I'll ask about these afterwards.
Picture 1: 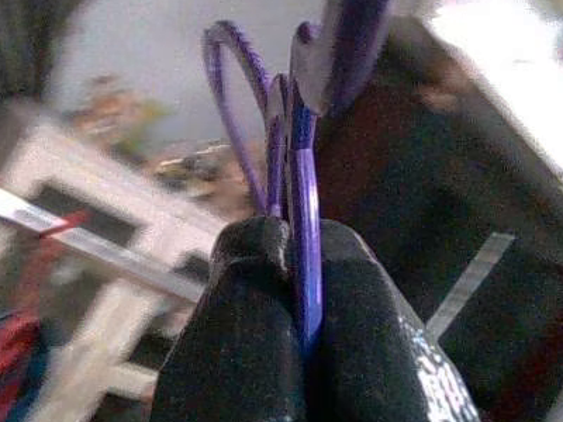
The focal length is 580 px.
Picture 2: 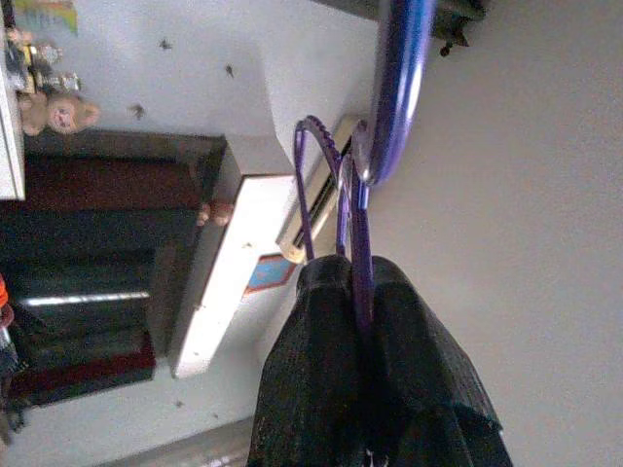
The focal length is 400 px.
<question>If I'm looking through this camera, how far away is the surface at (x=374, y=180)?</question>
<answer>6.6 cm.</answer>
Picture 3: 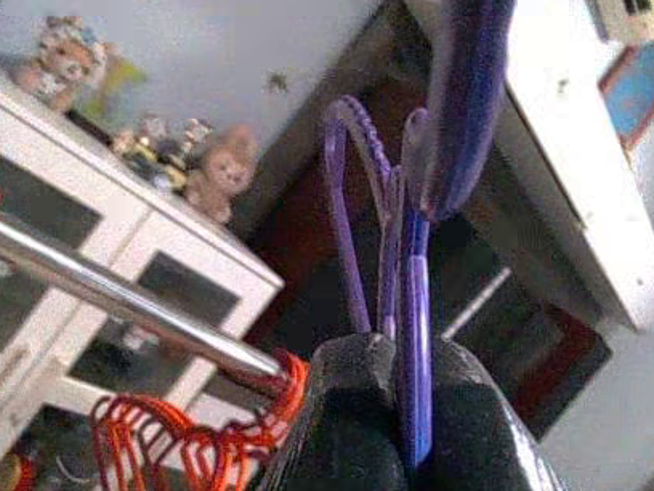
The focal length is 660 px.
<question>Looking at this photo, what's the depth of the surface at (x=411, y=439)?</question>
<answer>6.5 cm.</answer>
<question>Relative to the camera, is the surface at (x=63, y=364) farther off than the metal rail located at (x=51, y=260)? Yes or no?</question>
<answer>Yes.</answer>
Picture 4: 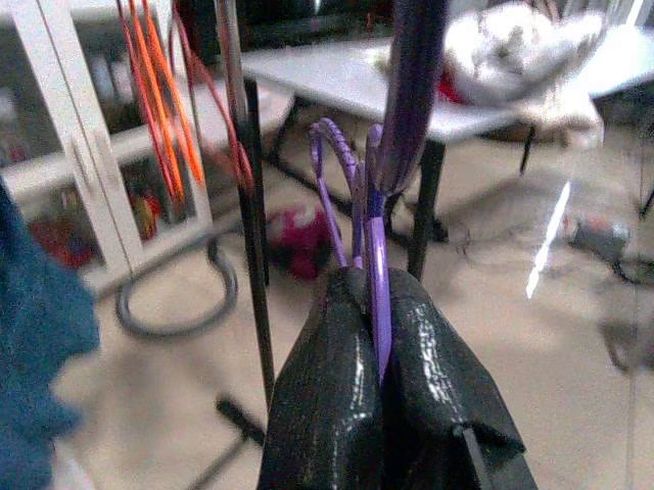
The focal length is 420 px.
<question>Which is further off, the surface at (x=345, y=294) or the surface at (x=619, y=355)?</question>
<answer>The surface at (x=619, y=355).</answer>
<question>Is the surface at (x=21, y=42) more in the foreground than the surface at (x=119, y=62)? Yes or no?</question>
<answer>Yes.</answer>
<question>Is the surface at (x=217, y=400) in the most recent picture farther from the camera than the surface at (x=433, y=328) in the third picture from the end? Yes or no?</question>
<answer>Yes.</answer>
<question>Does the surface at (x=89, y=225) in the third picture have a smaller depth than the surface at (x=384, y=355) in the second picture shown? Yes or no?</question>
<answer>No.</answer>
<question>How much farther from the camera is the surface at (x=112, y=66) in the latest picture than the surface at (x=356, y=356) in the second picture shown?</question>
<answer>96.0 cm.</answer>
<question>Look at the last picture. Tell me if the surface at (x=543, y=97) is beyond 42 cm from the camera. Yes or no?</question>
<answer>Yes.</answer>
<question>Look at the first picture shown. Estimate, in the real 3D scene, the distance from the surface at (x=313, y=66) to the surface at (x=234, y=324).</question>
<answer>3.1 cm.</answer>
